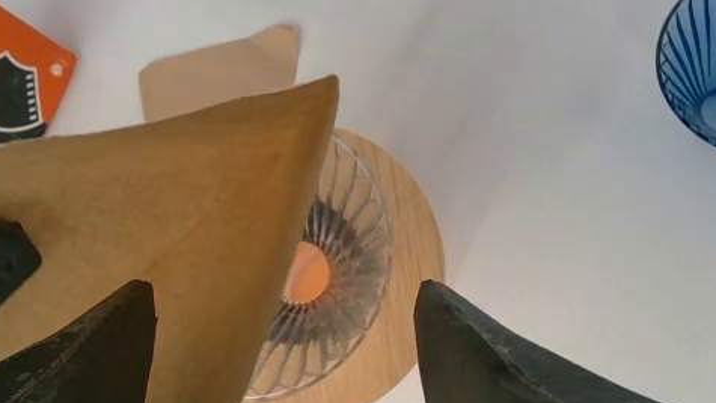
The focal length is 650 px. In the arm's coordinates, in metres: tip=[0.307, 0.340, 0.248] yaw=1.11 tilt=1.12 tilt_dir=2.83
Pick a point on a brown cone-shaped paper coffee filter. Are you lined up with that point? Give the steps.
Brown cone-shaped paper coffee filter: at (168, 201)
Going straight down, the gripper lands at: (284, 291)
Offset right in the image ≈ -0.014 m
Offset up in the image ≈ 0.015 m
Image right, in the arm's axes = (cos(yaw), sin(yaw)) = (cos(1.11), sin(1.11)) = (0.445, 0.896)
Image up, in the arm's axes = (-sin(yaw), cos(yaw)) = (-0.896, 0.445)
Move = offset right · image right + offset up · image up = -0.014 · (0.445, 0.896) + 0.015 · (-0.896, 0.445) = (-0.020, -0.006) m
Goal = tip + move = (0.307, 0.340) + (-0.020, -0.006) = (0.287, 0.334) m
Length of the move = √((-0.020)² + (-0.006)²) = 0.021 m
Lined up (within 0.02 m)? 0.021 ≥ 0.02, so no
